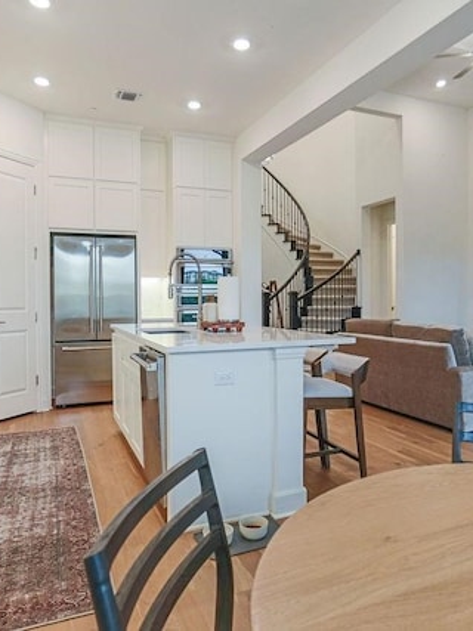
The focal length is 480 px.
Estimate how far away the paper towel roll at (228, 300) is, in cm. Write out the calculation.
Edge pixels: (228, 275), (229, 320)
Actual size ≈ 33.0 cm
Size in pixels = √((229 - 228)² + (320 - 275)²) = 45 px
Depth = focal length × actual size / size in pixels = 480 × 33.0 / 45 = 352.0 cm
